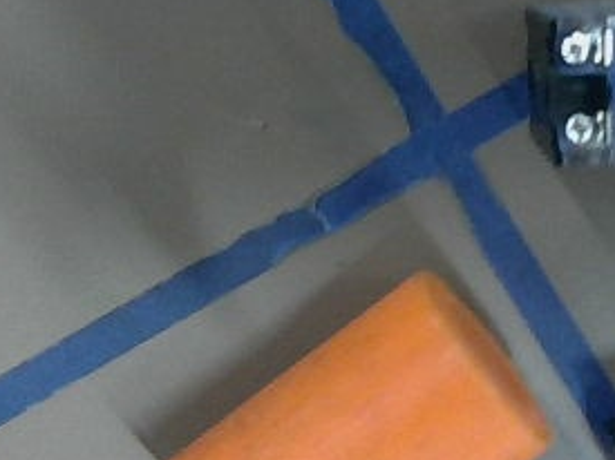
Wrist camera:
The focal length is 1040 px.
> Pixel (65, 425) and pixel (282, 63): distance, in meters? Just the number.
0.099
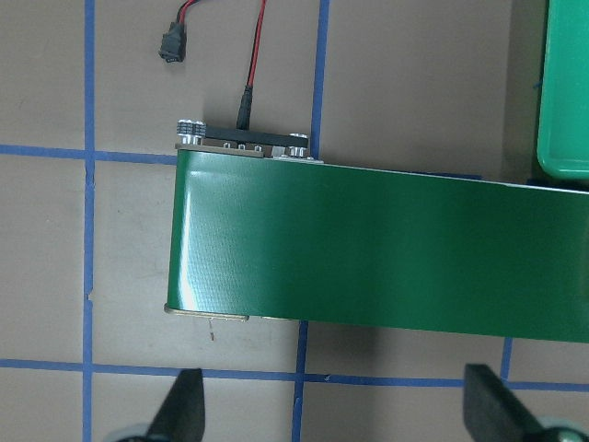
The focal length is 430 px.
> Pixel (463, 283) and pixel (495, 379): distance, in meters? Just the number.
0.294
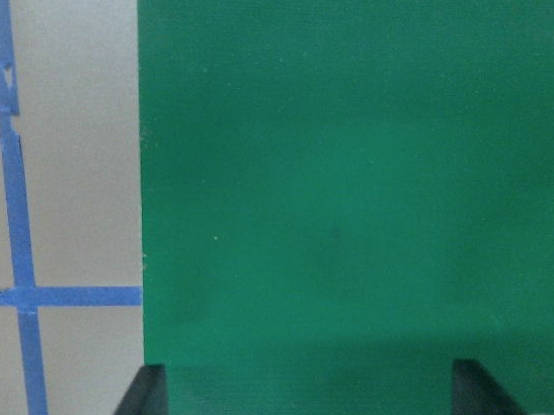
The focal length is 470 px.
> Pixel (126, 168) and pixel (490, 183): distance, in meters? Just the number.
0.157
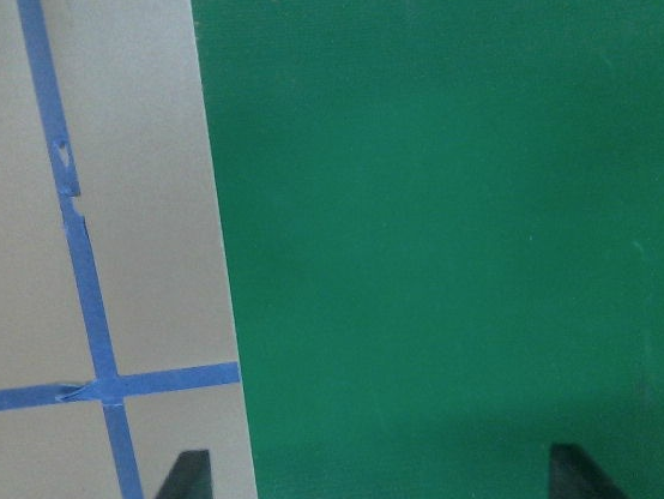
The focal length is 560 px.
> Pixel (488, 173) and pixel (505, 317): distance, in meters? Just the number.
0.045
